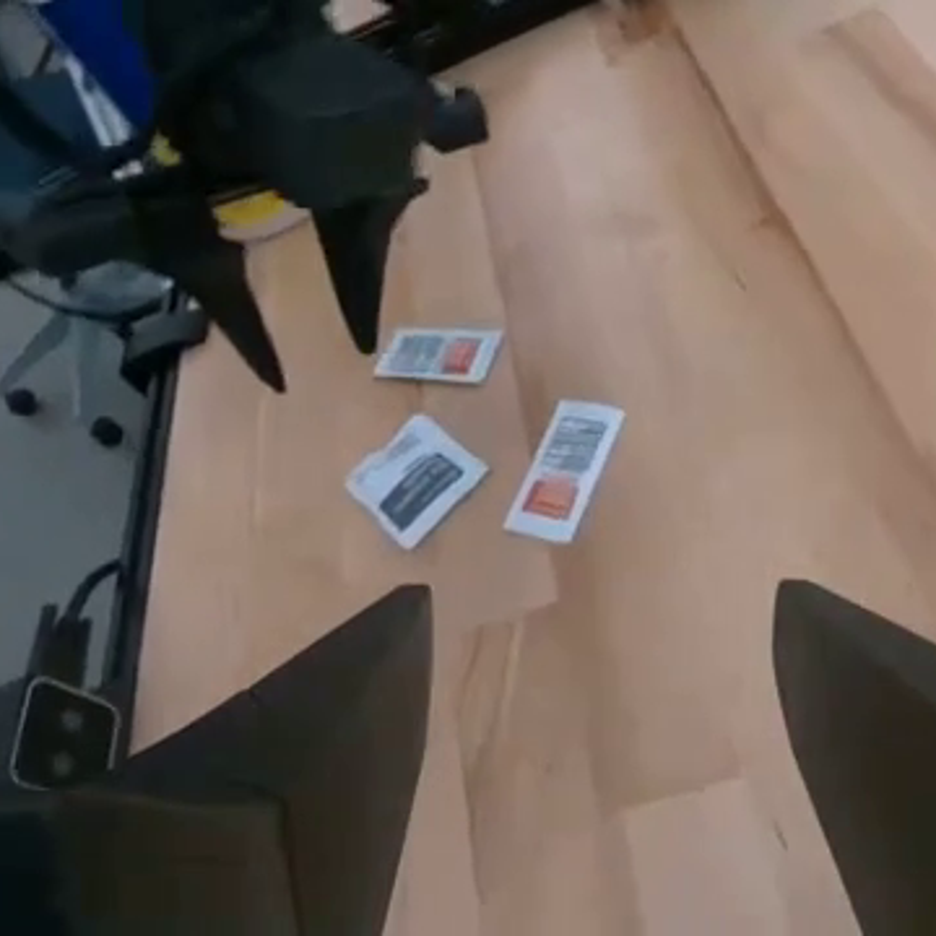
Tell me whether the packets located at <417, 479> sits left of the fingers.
Yes.
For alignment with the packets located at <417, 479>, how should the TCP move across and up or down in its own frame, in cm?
6.1 centimetres to the left; 7.8 centimetres down.
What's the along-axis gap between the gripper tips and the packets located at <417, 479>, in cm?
Approx. 25.1 centimetres.
